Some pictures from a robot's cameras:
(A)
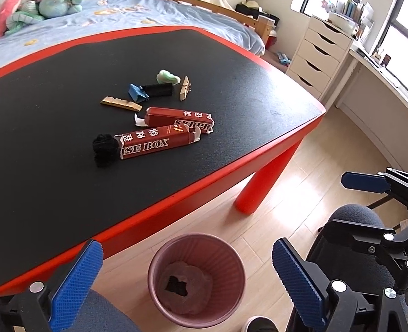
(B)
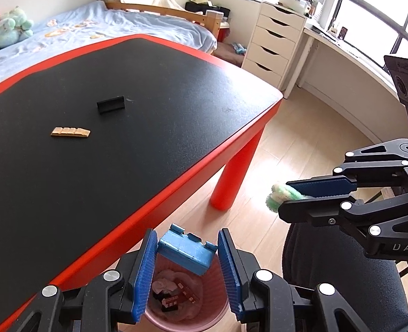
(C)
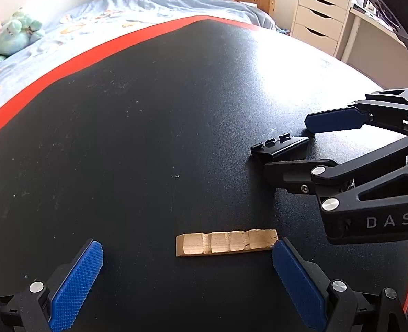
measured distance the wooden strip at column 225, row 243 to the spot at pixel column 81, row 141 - 0.14 m
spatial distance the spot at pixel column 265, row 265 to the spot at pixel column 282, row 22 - 2.16 m
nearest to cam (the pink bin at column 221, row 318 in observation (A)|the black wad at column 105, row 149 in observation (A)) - the black wad
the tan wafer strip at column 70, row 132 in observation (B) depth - 0.23 m
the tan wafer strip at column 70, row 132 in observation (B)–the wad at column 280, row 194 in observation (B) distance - 0.25 m
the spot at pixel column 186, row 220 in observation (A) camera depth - 0.68 m
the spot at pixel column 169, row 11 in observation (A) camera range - 1.01 m
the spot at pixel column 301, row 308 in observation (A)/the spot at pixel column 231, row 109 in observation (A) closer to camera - the spot at pixel column 301, row 308 in observation (A)
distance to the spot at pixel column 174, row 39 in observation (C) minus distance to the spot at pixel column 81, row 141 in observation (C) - 0.14 m
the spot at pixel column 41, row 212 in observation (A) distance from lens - 0.15 m
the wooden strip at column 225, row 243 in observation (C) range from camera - 0.11 m
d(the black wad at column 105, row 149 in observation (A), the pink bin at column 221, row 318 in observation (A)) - 0.37 m
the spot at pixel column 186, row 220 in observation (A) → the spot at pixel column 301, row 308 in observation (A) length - 0.63 m
